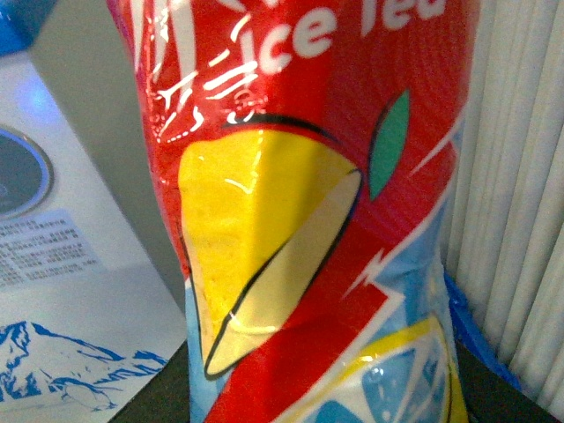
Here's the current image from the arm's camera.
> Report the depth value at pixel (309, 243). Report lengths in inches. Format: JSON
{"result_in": 2.4}
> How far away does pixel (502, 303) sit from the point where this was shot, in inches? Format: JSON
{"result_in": 19.7}
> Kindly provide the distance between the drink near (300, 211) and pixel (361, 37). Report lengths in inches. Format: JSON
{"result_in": 1.2}
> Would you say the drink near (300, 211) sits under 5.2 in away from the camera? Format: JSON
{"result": true}
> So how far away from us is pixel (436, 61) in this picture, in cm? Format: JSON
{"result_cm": 6.2}
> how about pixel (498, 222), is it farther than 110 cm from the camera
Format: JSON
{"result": false}
